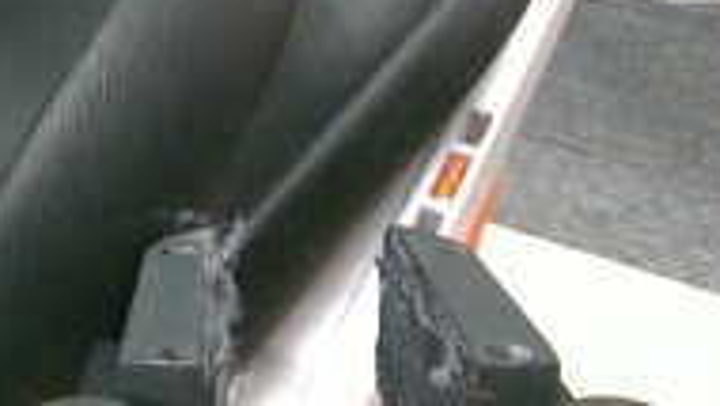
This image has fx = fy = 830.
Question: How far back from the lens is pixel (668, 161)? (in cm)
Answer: 127.0 cm.

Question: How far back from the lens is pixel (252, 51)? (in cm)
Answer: 13.1 cm.

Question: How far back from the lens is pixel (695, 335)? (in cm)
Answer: 32.8 cm.

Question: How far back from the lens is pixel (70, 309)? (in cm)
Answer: 9.7 cm.

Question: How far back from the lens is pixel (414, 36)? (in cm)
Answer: 15.9 cm.

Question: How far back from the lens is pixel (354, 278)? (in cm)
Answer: 14.4 cm.

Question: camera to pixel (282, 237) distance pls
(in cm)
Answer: 13.5 cm.

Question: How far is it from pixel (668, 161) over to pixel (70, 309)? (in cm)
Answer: 126.7 cm.

